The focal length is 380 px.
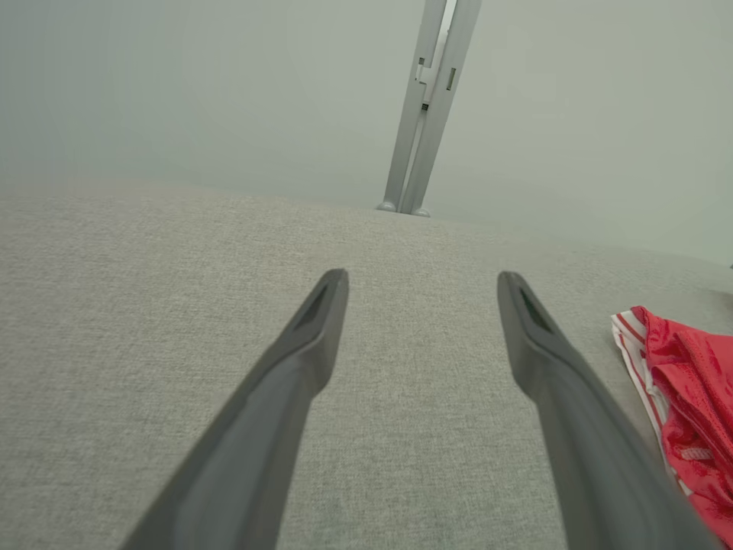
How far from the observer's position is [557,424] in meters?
0.071

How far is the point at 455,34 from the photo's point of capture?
555 millimetres

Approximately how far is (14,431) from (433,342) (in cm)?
20.9

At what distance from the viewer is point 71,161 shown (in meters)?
0.643

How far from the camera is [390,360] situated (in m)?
0.228

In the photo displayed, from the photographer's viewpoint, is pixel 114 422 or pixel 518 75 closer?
pixel 114 422

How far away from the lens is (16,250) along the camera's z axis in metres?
0.257

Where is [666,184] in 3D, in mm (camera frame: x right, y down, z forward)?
(652, -197, 728)

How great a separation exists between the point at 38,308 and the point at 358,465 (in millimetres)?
197

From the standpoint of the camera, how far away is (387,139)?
2.145ft

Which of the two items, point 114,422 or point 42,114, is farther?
point 42,114

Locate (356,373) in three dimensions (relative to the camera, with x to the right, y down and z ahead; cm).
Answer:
(-0.5, 5.6, 21.8)

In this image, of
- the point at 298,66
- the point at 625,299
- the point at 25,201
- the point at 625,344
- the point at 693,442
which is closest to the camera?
the point at 693,442

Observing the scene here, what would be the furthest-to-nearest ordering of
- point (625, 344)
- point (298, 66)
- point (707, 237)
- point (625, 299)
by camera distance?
point (707, 237), point (298, 66), point (625, 299), point (625, 344)

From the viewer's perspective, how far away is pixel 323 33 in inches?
21.83

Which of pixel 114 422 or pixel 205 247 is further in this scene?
pixel 205 247

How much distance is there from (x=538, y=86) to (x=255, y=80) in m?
0.470

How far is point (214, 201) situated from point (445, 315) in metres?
0.243

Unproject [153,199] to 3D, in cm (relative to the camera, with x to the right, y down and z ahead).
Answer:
(-18.6, -6.7, 34.3)

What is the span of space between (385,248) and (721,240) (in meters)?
1.013

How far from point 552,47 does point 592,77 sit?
9.7 cm

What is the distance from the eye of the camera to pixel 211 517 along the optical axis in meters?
0.056

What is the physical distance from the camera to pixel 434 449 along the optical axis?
0.188 m
